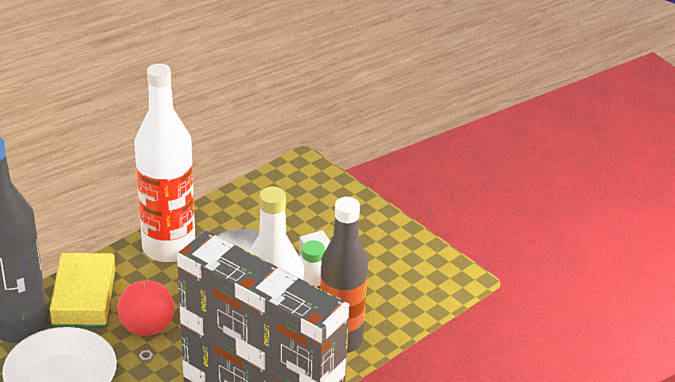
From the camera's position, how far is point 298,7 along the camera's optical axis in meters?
3.913

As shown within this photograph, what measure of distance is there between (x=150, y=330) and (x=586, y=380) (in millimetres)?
574

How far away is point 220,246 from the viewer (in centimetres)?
153.5

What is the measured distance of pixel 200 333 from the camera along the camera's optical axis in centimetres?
157.9

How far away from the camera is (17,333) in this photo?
1801 millimetres

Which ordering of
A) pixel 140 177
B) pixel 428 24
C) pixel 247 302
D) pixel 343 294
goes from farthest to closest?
pixel 428 24, pixel 140 177, pixel 343 294, pixel 247 302

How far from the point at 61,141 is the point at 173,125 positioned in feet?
5.365

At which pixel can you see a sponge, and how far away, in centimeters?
[83,290], 184.1 centimeters

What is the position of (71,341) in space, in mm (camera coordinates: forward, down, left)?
(1799, 197, 348)

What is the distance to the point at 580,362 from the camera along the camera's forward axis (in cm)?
182.1

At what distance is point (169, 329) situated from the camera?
6.042 feet

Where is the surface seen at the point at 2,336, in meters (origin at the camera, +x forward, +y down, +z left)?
(1.808, 0.191, 0.440)

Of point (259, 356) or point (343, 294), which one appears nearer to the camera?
point (259, 356)

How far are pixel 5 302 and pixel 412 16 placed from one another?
7.598 feet

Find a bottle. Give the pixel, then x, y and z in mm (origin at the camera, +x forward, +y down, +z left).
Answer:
(347,268), at (1726, 97, -12)

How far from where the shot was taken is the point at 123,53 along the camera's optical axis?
370.0 cm

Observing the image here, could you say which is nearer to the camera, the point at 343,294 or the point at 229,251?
the point at 229,251

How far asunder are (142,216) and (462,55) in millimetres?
1979

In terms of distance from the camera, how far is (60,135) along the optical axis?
340.8 cm
